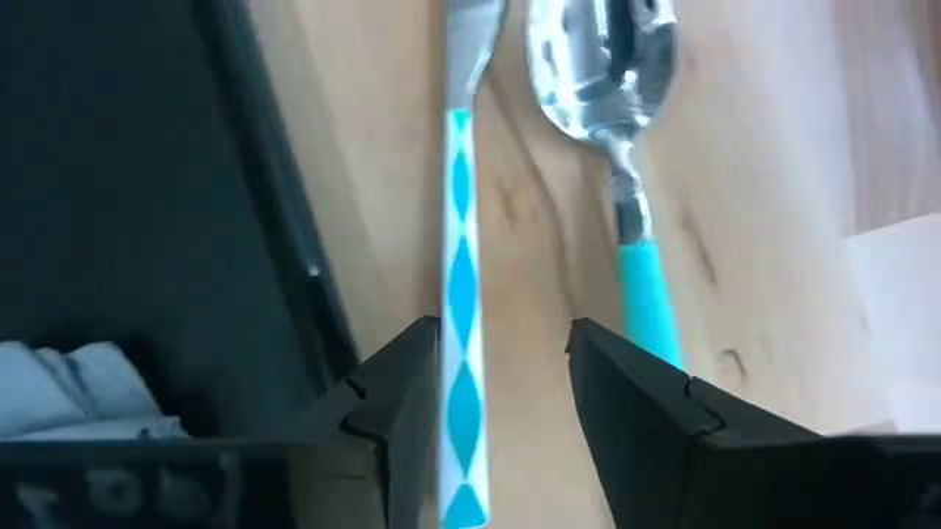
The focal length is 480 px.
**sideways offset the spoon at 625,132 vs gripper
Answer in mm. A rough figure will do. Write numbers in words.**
Right by thirty-four millimetres

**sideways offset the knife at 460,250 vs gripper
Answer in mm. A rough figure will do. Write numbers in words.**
Left by thirteen millimetres

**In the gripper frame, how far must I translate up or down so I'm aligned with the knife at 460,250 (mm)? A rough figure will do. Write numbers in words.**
Up by twelve millimetres

